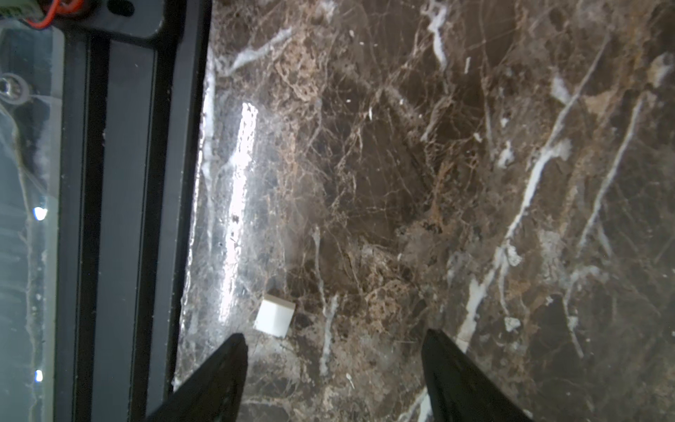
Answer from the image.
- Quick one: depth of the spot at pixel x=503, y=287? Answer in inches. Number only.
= 5.5
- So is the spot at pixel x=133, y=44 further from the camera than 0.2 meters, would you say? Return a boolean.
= False
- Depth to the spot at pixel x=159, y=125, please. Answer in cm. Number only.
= 11.6
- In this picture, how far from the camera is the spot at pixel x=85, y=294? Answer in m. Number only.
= 0.125
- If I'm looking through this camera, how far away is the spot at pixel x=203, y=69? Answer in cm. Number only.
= 11.6
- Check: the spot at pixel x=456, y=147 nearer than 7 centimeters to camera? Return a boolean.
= False
